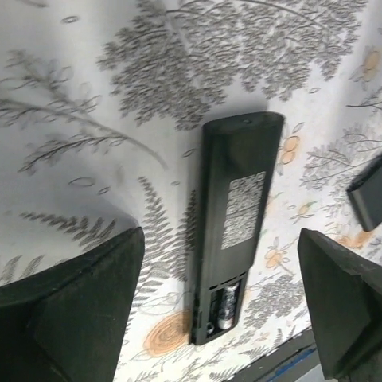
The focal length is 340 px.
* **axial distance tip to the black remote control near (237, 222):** 0.5 in
